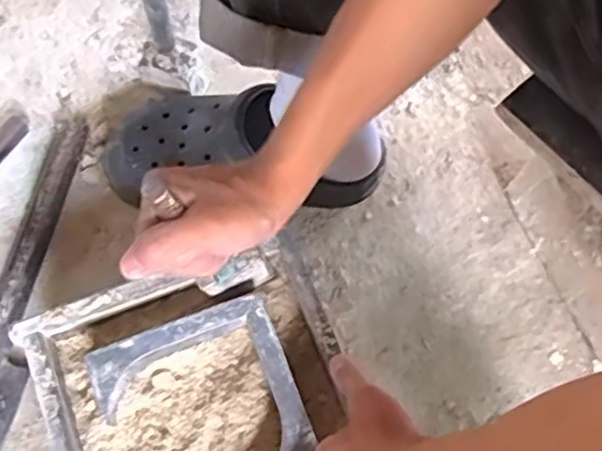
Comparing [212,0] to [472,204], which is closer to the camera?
[212,0]

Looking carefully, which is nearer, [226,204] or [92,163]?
[226,204]

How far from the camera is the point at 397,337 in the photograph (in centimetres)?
66.5

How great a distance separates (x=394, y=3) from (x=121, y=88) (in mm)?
451

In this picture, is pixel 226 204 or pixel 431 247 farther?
pixel 431 247

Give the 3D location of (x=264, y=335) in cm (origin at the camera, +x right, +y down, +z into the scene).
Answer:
(-2.9, 8.7, 53.7)

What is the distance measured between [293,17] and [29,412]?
435 millimetres

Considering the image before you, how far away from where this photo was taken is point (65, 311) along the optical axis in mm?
530

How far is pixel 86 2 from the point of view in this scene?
0.78m

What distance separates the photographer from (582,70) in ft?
1.44

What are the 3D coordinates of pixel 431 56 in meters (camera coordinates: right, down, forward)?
(0.076, -0.098, 0.402)

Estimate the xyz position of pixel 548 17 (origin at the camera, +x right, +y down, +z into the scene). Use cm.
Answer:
(16.0, -13.4, 44.8)

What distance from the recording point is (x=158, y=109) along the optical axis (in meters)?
0.67

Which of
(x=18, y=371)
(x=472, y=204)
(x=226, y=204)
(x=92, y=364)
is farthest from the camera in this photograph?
(x=472, y=204)

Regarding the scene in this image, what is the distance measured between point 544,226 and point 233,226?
1.174 ft

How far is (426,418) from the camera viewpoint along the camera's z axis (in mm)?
647

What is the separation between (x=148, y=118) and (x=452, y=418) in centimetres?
40.7

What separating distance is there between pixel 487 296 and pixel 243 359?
10.05 inches

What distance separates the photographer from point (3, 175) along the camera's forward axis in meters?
0.71

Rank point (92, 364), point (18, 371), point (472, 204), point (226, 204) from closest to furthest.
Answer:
point (226, 204)
point (92, 364)
point (18, 371)
point (472, 204)

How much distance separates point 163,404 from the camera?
1.827ft

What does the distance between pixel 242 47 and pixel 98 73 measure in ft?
0.85

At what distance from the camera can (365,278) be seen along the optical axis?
2.246 ft
